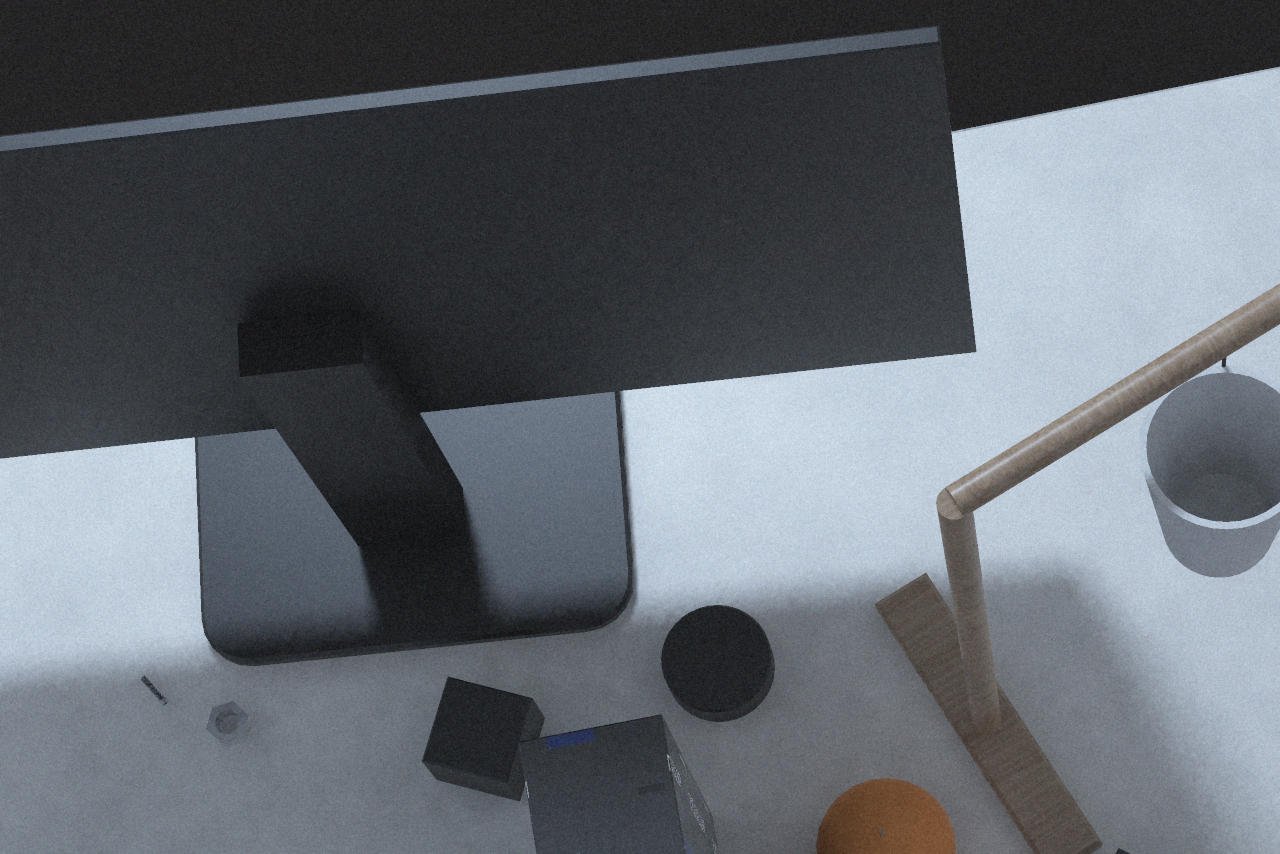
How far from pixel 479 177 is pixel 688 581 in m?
0.417

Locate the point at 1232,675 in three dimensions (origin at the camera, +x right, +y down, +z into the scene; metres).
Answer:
(0.289, 0.121, 1.831)

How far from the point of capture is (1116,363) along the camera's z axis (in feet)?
6.191

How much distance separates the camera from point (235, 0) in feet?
7.084

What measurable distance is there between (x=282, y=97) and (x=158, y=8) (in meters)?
0.157

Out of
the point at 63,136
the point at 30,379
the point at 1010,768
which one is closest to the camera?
the point at 63,136

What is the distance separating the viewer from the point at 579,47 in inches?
90.35

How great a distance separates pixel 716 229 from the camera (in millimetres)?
1587

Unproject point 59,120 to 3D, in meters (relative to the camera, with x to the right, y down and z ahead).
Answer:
(-0.351, -0.186, 2.273)

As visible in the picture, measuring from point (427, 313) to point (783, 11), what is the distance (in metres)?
0.691

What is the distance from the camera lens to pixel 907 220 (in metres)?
1.594

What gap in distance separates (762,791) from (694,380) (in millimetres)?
216

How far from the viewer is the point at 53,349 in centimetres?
166.7

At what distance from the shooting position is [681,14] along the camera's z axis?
2.274 m

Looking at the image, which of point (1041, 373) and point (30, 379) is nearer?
point (30, 379)

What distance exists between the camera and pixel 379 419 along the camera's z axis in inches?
67.30

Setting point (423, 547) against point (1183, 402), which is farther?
point (423, 547)
